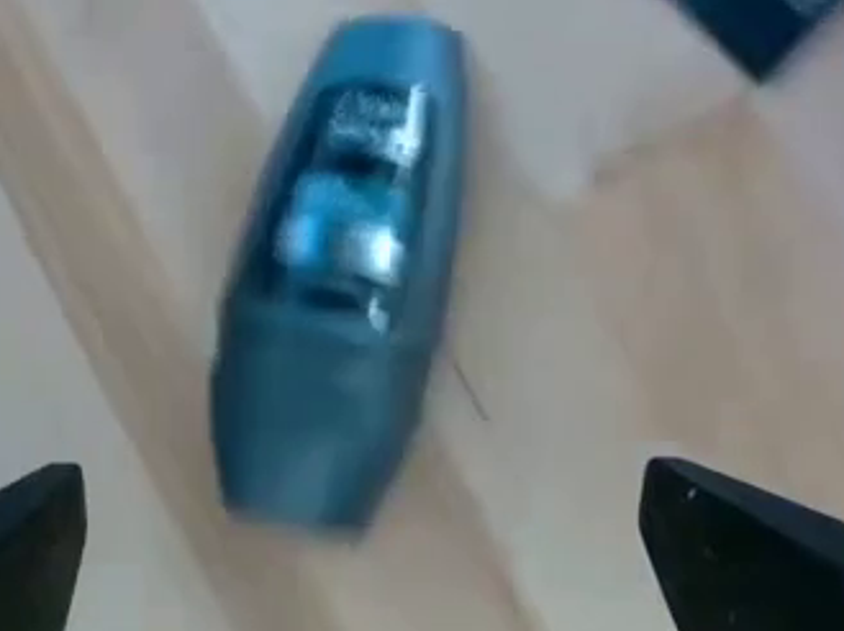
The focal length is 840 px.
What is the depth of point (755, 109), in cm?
16.6
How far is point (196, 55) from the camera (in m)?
0.22
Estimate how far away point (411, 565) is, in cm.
19.6
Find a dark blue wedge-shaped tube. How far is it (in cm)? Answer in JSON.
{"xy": [339, 280], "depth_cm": 16.0}
